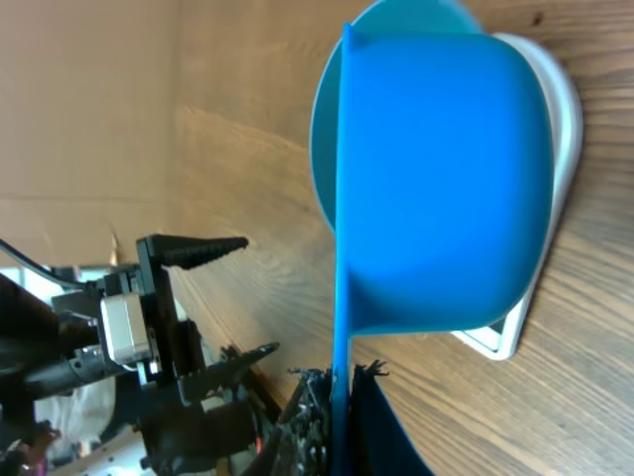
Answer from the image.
How far back from the lens is the point at [311, 232]? Roughly is fine. Tell me briefly.

About 53 centimeters from the camera.

How far back from the lens is the point at [144, 209]? Roughly is fine. Tell me briefly.

About 98 centimeters from the camera.

How far back from the lens is the point at [573, 25]? Roughly is fine. Tell me briefly.

About 26 centimeters from the camera.

